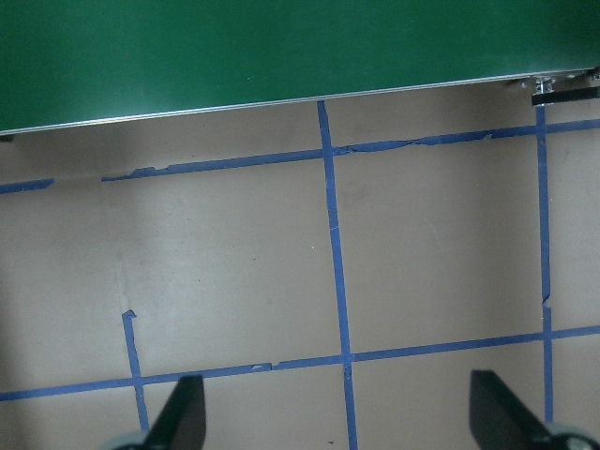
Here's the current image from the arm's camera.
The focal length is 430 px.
sensor-to-spot at (490,400) distance: 12.9 centimeters
true distance the spot at (49,73) to the spot at (117,195): 13.9 centimeters
the spot at (67,187) depth estimate: 47.6 centimeters
the spot at (49,73) depth estimate: 39.1 centimeters
farther from viewpoint the spot at (37,176) vs the spot at (491,52): The spot at (37,176)
the spot at (117,195) depth value: 47.8 centimeters
